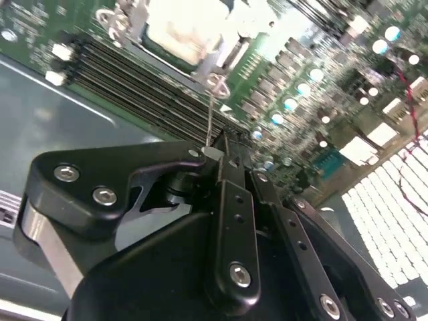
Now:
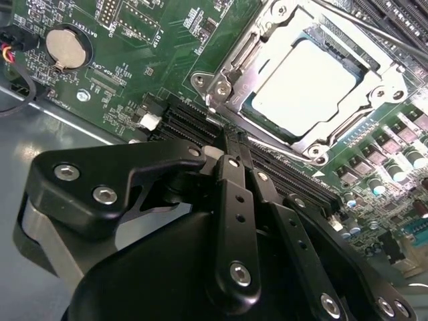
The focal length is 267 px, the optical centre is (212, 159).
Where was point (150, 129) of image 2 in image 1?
[64, 59]
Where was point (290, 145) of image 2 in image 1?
[191, 77]
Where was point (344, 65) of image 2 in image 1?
out of view
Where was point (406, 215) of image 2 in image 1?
[313, 149]
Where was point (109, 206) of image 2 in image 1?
on the gripper
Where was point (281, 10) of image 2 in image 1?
out of view
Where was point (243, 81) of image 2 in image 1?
[136, 13]
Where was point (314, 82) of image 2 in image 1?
[194, 11]
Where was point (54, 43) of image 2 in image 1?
out of view
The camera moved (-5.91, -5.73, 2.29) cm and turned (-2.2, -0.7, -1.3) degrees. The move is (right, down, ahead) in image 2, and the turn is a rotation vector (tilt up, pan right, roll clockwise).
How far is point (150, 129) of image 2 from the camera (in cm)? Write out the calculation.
In image 1: (64, 59)
Lens distortion: small
With the camera's turn undone = (64, 59) rotated by (2.2, 0.7, 1.3) degrees = (68, 44)
Shift in y = 44 − 129 = -85 px
Pixels from centre = 44 − 159 = -115 px
Depth = (focal length × move down − pixels from centre × move ahead) ÷ shift = (267 × (-5.73) − (-115) × 2.29) ÷ (-85) = (-1529.91 − (-263.35)) ÷ (-85) = -1266.56 ÷ (-85) = 14.9 cm
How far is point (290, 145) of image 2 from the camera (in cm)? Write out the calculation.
In image 1: (191, 77)
Lens distortion: small
With the camera's turn undone = (191, 77) rotated by (2.2, 0.7, 1.3) degrees = (196, 65)
Shift in x = 196 − 290 = -94 px
Pixels from centre = 196 − 212 = -16 px
Depth = (focal length × move right − pixels from centre × move ahead) ÷ shift = (267 × (-5.91) − (-16) × 2.29) ÷ (-94) = (-1577.97 − (-36.64)) ÷ (-94) = -1541.33 ÷ (-94) = 16.4 cm
